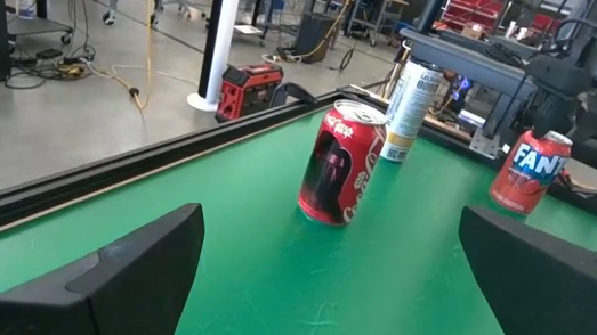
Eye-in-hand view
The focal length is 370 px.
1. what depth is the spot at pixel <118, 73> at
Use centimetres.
265.0 cm.
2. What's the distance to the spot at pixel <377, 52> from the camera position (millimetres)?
5180 mm.
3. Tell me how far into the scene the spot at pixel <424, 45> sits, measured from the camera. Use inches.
42.9 in.
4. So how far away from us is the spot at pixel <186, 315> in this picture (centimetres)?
26.8 cm.
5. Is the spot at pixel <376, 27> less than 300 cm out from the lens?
No.
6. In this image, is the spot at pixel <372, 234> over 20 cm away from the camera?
Yes.
